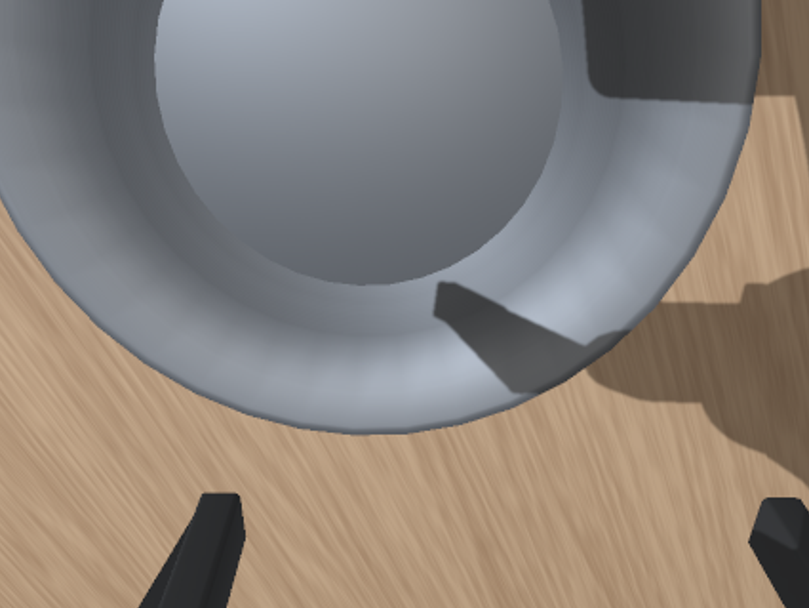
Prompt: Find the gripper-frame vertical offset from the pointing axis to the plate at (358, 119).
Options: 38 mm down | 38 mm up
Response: 38 mm up

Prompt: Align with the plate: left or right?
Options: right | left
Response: left

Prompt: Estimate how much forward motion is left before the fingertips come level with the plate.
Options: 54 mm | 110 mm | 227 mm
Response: 110 mm

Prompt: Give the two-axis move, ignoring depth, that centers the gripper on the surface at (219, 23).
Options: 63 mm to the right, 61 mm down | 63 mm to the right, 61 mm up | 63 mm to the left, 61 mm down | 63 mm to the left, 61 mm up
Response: 63 mm to the left, 61 mm up

